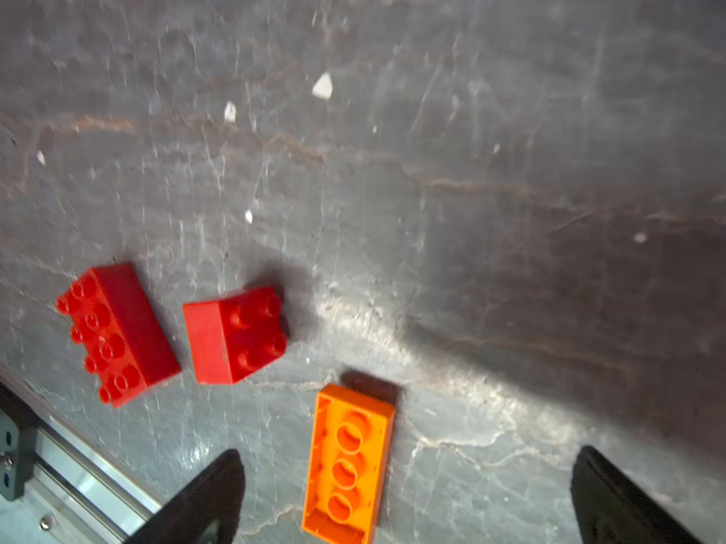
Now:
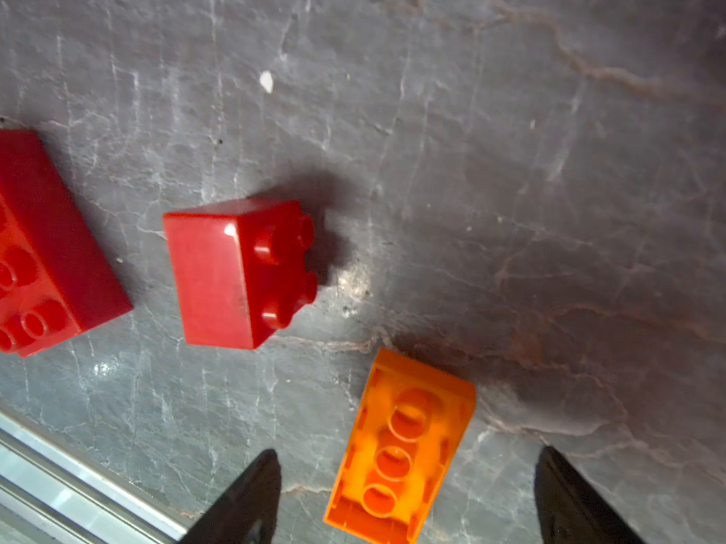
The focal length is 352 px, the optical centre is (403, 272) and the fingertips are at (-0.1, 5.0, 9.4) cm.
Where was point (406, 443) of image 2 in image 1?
[349, 456]
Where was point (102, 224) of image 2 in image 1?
[164, 315]
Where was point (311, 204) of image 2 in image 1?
[279, 287]
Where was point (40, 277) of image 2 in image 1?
[126, 351]
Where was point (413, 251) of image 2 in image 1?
[343, 311]
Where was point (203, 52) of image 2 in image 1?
[214, 205]
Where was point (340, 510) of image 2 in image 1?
[313, 519]
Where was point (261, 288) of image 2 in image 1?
[235, 344]
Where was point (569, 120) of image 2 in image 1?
[421, 214]
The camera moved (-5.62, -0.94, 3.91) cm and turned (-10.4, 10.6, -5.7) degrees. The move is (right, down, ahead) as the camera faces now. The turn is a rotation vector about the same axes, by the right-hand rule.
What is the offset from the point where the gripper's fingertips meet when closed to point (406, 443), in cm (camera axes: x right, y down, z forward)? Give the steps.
Match in image 1: (349, 456)
Lens distortion: small
Without the rotation = (349, 456) rotated by (10.4, -10.6, 5.7) degrees = (271, 379)
Parallax in x = 271 - 406 = -135 px
Pixels from centre = 271 - 403 = -132 px
Depth = (focal length * move right - pixels from centre * move ahead) / parallax = (352 * (-5.62) - (-132) * 3.91) / (-135) = (-1978.24 - (-516.12)) / (-135) = -1462.12 / (-135) = 10.8 cm
Right of the camera: about 0.1 cm
Down from the camera: about 4.9 cm
Offset = (right, down, depth) - fingertips = (0.1, 4.9, 10.8) - (-0.1, 5.0, 9.4) = (0.2, -0.1, 1.4) cm
Between the fingers? maybe
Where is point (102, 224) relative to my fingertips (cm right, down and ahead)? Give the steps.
Match in image 1: (164, 315)
Lens distortion: small
Without the rotation = (164, 315) rotated by (10.4, -10.6, 5.7) degrees = (53, 221)
Parallax in x = 53 - 102 = -49 px
Pixels from centre = 53 - 403 = -350 px
Depth = (focal length * move right - pixels from centre * move ahead) / parallax = (352 * (-5.62) - (-350) * 3.91) / (-49) = (-1978.24 - (-1368.5)) / (-49) = -609.74 / (-49) = 12.4 cm
Right of the camera = (x - centre x) * depth / focal length = (102 - 403) * 12.4 / 352 = -10.6 cm
Down from the camera = (y - centre y) * depth / focal length = (224 - 272) * 12.4 / 352 = -1.7 cm
Offset = (right, down, depth) - fingertips = (-10.6, -1.7, 12.4) - (-0.1, 5.0, 9.4) = (-10.5, -6.7, 3.0) cm
Between the fingers? no
